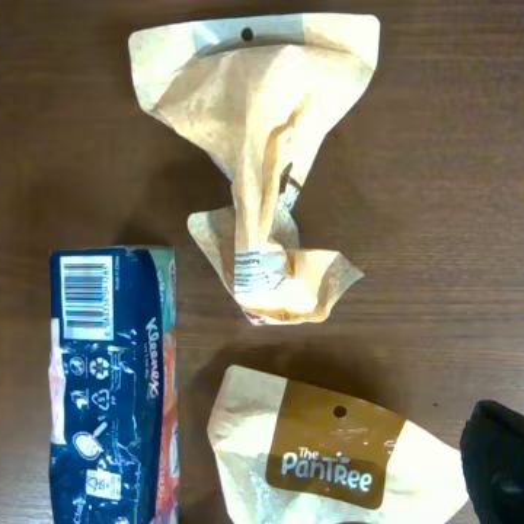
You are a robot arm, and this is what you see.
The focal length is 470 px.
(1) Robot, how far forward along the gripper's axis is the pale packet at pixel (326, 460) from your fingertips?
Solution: 5.0 inches
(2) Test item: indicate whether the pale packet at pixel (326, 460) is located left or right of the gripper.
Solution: right
